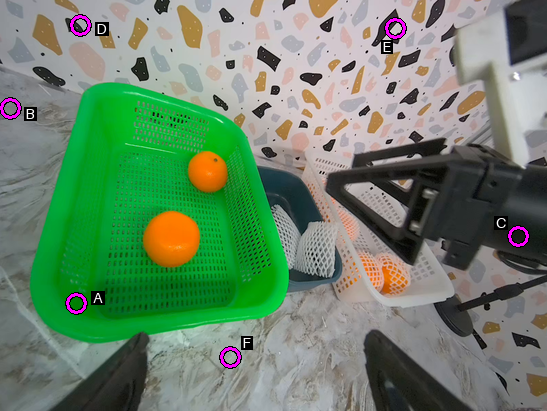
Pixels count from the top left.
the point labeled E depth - 49 cm
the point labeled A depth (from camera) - 21 cm
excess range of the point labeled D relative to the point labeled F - 7 cm
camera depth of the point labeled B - 34 cm
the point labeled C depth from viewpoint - 15 cm
